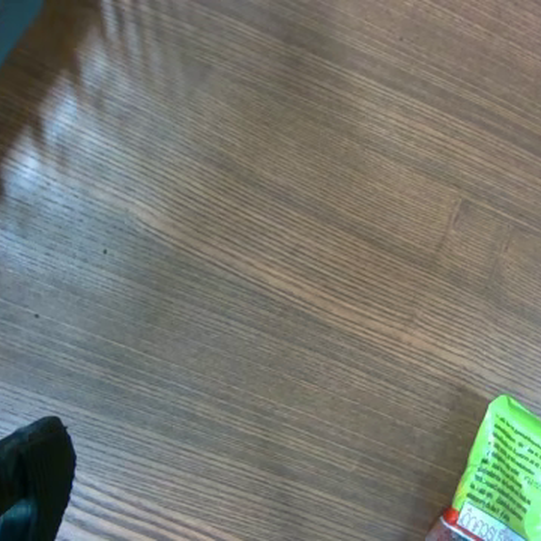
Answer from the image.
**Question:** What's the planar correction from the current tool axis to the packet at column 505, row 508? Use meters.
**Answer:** right by 0.096 meters, down by 0.147 meters

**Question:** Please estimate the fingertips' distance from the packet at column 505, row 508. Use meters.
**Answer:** 0.203 meters

